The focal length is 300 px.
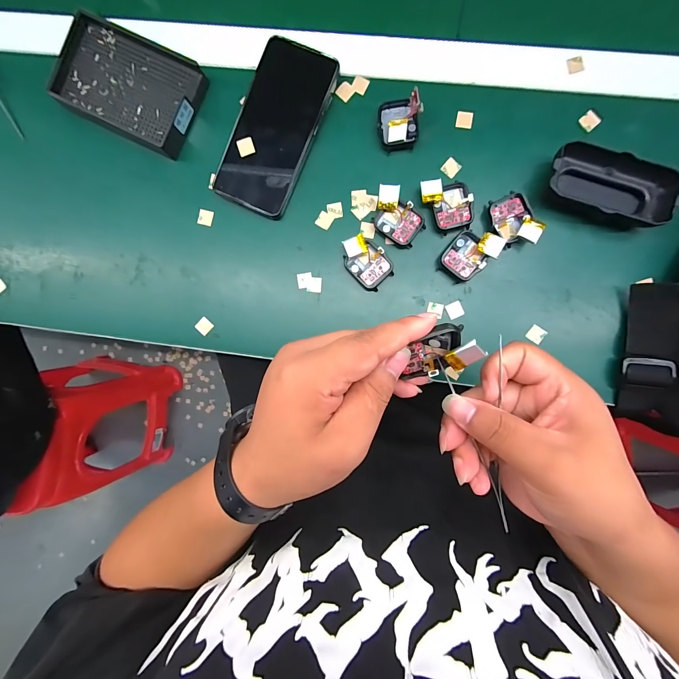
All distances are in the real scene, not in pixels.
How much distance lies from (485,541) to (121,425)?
4.318 feet

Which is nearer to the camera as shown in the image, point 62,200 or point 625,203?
point 625,203

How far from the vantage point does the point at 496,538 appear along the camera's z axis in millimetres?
235

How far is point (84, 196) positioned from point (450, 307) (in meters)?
0.424

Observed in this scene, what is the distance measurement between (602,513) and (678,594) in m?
0.093

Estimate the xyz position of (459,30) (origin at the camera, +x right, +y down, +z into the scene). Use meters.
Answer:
(0.436, -1.121, 1.092)

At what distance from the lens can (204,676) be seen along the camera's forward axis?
158 mm

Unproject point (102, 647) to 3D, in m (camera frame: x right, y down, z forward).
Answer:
(-0.151, 0.197, 0.192)

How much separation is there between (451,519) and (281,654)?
153 mm

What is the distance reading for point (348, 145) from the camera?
0.308 m

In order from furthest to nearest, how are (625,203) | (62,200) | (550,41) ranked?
(550,41) → (62,200) → (625,203)

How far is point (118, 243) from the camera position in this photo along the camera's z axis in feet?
1.089

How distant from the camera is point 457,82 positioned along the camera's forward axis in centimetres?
30.3

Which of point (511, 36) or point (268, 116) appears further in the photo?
point (511, 36)

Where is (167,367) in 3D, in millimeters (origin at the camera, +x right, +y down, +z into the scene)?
(-607, 98, 1065)

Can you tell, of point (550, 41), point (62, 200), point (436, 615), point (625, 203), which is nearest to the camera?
point (436, 615)

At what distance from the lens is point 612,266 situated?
0.978ft

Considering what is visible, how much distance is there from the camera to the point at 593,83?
291 mm

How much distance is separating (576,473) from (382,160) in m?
0.306

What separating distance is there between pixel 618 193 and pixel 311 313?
0.322 metres

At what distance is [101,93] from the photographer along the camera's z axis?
1.023 feet

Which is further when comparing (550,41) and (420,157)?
(550,41)

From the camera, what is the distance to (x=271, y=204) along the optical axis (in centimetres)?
30.8
